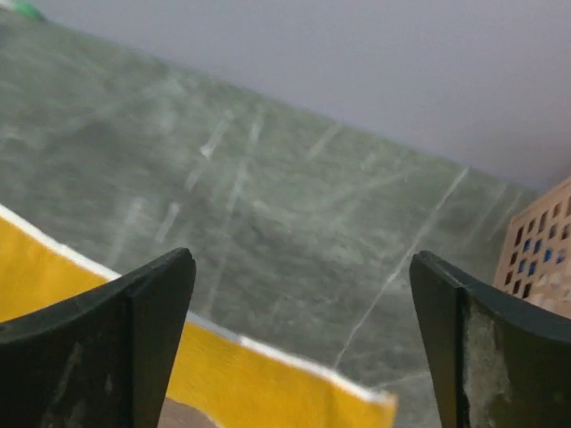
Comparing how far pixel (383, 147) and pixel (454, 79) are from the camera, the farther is pixel (383, 147).
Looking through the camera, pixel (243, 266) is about 40.6 cm away.
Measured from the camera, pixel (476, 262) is 39.5 cm away.
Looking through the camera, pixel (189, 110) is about 47.4 cm away.
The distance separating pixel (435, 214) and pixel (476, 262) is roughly 6.3 cm.
